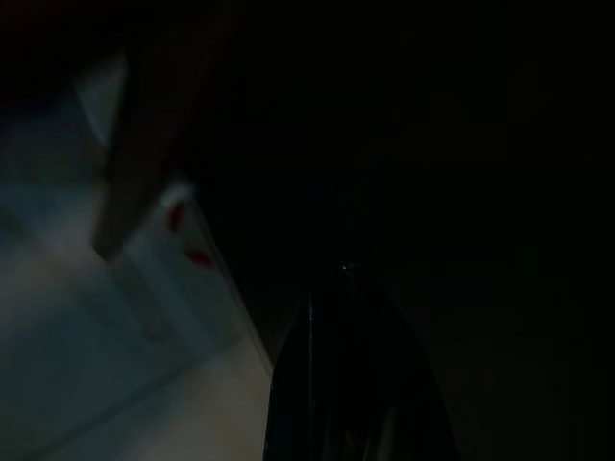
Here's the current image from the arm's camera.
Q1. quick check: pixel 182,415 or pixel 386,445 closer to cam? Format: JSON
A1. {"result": "pixel 386,445"}

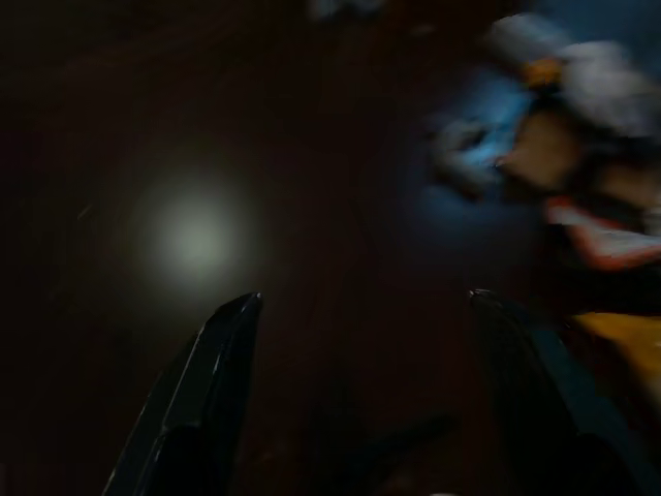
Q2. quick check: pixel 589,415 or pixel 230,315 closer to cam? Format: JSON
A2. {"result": "pixel 589,415"}

